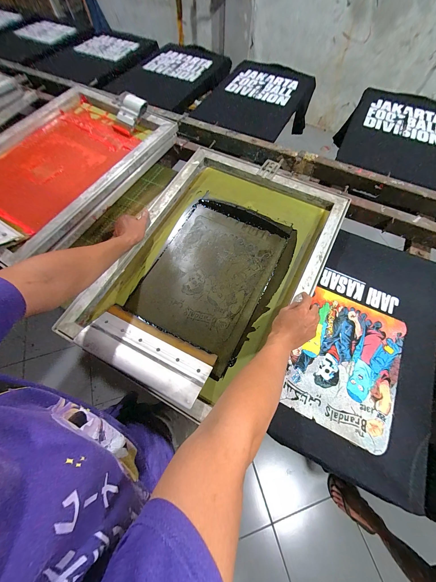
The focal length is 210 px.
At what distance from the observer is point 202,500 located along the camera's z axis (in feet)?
0.59

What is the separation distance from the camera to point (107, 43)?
1216 mm

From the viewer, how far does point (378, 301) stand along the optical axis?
0.58m

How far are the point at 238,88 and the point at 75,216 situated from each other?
1048mm

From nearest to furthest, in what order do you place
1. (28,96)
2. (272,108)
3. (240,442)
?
1. (240,442)
2. (28,96)
3. (272,108)

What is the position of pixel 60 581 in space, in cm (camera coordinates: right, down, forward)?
(-10.2, 18.9, 14.0)

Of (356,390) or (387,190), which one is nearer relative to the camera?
(356,390)

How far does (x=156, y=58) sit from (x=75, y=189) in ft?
3.60

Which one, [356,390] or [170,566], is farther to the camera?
[356,390]

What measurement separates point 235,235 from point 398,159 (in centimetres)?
80.5

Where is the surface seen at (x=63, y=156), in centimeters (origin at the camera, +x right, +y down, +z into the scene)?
(-49.2, -42.9, 68.3)

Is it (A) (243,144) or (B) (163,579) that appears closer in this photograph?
(B) (163,579)

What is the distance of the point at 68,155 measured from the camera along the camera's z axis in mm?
683

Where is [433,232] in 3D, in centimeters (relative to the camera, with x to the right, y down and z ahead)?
(64.1, -17.3, 63.8)

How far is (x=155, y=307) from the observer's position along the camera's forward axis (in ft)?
1.82

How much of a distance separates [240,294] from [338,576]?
1610mm

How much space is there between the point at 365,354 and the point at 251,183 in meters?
0.60

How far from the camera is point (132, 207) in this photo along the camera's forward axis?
72.5cm

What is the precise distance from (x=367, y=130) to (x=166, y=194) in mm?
910

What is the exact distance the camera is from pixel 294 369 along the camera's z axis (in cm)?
50.4

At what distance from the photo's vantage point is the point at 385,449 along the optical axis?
0.44 m

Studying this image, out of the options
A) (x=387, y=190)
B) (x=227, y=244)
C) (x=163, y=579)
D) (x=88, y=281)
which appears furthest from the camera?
(x=387, y=190)

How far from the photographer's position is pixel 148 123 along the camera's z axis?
0.74 m
